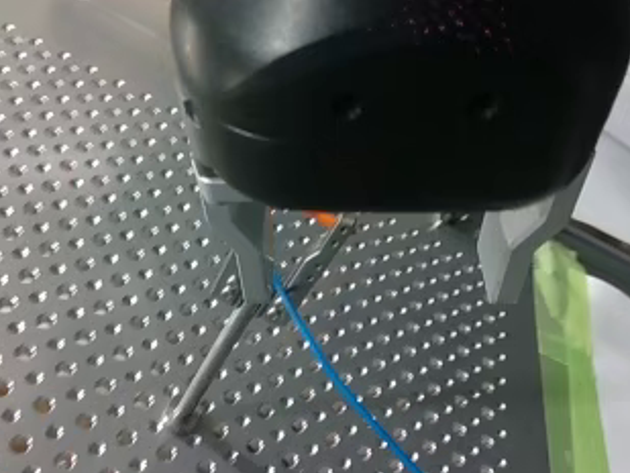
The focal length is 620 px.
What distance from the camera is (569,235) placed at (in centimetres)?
57.2

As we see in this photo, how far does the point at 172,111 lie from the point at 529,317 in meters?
0.305

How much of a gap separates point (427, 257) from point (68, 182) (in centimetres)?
25.1

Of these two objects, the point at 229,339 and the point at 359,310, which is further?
the point at 359,310

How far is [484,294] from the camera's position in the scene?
462mm

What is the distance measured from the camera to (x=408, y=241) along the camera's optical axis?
46.5 centimetres

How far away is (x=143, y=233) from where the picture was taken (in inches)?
14.61

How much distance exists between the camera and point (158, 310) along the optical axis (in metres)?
0.342

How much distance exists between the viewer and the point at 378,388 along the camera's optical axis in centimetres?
36.9

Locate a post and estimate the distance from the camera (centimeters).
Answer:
(219,361), 26.6 centimeters

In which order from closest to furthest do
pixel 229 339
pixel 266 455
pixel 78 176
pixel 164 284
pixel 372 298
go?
1. pixel 229 339
2. pixel 266 455
3. pixel 164 284
4. pixel 78 176
5. pixel 372 298

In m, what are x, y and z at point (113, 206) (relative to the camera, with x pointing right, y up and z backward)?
(-0.120, 0.017, -0.374)

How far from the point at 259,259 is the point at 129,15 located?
1.308 ft

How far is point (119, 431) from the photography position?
0.294 m

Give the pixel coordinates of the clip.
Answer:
[323, 219]

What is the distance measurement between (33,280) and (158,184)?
103 mm

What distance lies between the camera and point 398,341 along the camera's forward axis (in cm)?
39.8

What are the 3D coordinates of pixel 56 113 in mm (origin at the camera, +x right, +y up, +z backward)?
(-164, 78, -402)

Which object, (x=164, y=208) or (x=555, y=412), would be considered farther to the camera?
(x=555, y=412)
